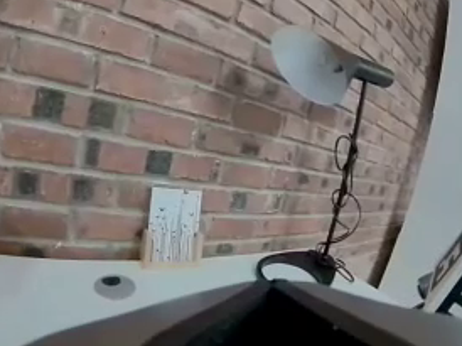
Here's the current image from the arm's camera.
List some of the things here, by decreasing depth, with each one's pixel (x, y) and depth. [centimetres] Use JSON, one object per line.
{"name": "black desk lamp", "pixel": [321, 71], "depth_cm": 42.7}
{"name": "white card", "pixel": [174, 215], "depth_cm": 42.1}

